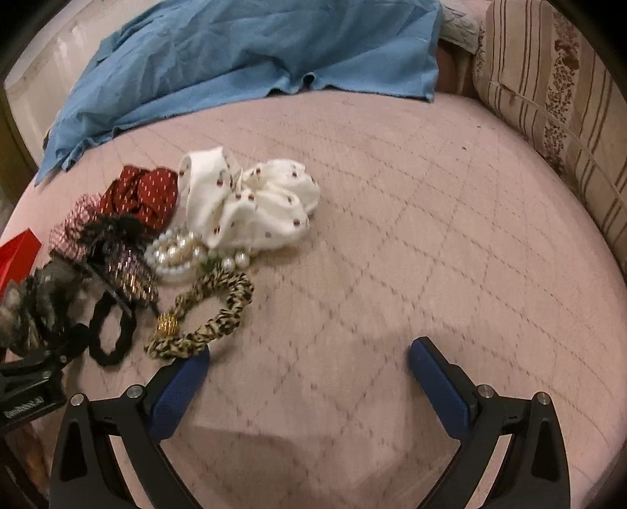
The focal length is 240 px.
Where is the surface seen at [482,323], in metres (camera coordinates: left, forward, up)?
(-0.095, 0.105, -0.029)

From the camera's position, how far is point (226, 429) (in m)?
0.087

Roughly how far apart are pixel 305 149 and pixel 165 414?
0.707 feet

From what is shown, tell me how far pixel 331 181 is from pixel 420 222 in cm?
7.2

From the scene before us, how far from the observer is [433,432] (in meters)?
0.080

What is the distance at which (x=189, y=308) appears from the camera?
12.2 centimetres

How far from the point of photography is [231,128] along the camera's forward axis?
24.1 cm

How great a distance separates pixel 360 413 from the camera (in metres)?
0.089

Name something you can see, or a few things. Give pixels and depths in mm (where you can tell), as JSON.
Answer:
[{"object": "striped pillow", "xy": [556, 101]}, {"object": "leopard-print scrunchie", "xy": [211, 313]}, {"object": "white scrunchie", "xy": [254, 203], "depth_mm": 114}]

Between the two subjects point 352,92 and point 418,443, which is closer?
point 418,443

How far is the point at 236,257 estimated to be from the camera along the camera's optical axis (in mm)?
133

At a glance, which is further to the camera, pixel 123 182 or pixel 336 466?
pixel 123 182

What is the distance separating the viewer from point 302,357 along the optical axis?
0.347 feet

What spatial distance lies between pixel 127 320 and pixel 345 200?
157 mm

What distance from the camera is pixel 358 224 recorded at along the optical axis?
14.8 centimetres

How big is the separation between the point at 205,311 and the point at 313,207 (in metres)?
0.086

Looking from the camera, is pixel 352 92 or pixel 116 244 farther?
pixel 352 92

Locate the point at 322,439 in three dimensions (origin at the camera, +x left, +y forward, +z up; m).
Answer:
(-0.006, 0.084, -0.072)
